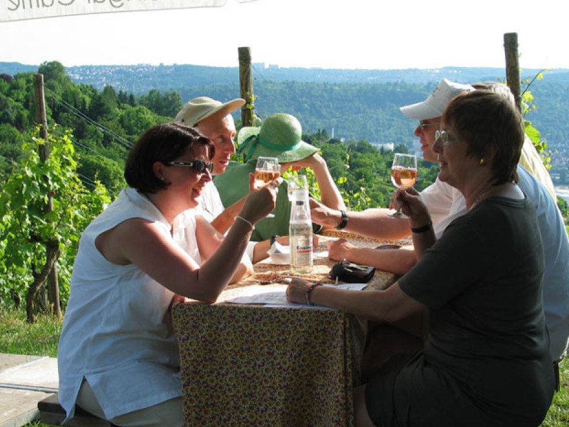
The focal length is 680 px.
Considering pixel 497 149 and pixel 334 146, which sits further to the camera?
pixel 334 146

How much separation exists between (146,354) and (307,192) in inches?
37.0

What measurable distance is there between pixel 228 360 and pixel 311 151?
2110 millimetres

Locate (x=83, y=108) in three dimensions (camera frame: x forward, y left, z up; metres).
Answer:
(27.11, 7.98, 4.18)

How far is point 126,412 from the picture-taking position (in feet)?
7.34

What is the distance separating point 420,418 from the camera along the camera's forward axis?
1987 millimetres

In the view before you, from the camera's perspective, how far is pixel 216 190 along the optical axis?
152 inches

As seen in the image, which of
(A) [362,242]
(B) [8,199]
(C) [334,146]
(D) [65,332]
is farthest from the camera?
(C) [334,146]

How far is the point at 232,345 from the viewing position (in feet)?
7.09

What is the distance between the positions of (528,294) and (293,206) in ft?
3.56

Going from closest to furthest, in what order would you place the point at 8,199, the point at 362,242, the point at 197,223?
the point at 197,223, the point at 362,242, the point at 8,199

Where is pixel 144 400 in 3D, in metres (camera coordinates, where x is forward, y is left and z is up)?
(2.24, 0.46, -0.61)

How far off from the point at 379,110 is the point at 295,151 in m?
16.7

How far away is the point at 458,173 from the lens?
211 centimetres

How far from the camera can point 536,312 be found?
1981mm

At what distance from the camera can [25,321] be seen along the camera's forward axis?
698cm

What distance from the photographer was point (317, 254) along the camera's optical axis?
3.17 metres

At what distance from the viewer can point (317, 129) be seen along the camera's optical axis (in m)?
15.9

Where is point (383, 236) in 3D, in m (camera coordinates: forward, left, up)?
(3.43, -0.50, -0.11)

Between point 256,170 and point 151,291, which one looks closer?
point 151,291

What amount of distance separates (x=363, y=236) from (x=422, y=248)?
1.02 meters

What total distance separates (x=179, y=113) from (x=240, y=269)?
150cm

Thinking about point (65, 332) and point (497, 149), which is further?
point (65, 332)
